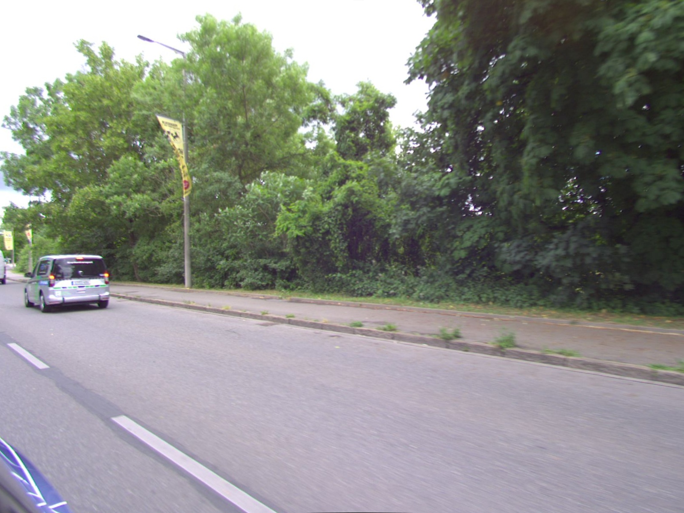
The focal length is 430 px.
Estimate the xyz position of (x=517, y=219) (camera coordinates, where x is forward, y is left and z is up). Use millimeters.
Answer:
(11147, -4676, 959)

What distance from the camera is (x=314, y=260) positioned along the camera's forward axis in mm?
17415

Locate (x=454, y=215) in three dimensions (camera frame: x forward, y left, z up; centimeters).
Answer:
(1201, -321, 115)

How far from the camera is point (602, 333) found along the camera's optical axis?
7008mm

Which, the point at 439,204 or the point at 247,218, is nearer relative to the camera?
the point at 439,204

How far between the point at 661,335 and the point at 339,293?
970 centimetres

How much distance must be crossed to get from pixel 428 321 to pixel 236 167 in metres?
15.0

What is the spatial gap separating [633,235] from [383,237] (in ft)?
27.0

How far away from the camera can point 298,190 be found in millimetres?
16873

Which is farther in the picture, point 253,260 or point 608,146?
point 253,260

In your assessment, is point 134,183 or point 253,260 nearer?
point 253,260

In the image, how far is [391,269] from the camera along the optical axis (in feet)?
48.1

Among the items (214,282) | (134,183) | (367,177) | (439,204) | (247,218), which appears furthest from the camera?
(134,183)

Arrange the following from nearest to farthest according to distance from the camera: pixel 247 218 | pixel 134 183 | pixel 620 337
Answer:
1. pixel 620 337
2. pixel 247 218
3. pixel 134 183

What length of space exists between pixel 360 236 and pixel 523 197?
23.8 feet

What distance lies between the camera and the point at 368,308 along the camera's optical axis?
11.1 meters

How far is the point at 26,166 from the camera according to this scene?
30760 mm

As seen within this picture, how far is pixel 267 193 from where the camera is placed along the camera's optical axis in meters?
15.8

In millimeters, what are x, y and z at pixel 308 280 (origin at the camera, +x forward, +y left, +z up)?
(16828, 1319, -908)

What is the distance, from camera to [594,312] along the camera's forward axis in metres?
8.75

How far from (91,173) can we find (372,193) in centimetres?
2627

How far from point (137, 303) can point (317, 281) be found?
6.49 meters

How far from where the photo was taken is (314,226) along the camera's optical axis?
1455 centimetres
